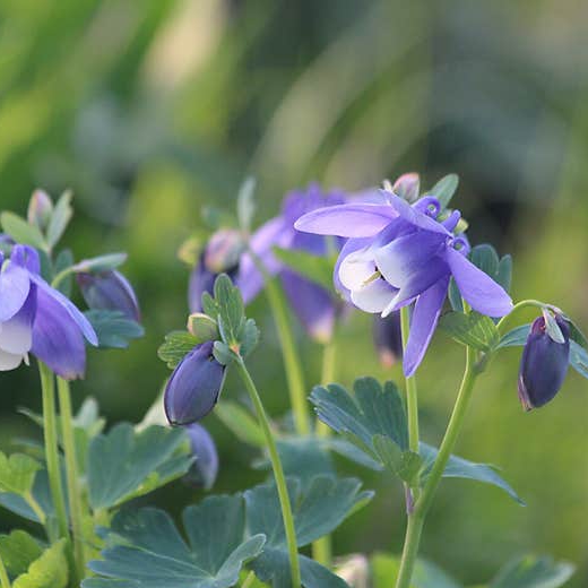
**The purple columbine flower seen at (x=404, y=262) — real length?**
~44 millimeters.

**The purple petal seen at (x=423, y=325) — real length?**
~23 millimeters.

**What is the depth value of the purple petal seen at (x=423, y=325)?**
~410 millimeters.

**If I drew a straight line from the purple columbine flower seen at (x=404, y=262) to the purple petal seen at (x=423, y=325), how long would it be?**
~22 millimeters.

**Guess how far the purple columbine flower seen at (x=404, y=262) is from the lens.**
~392 millimeters.

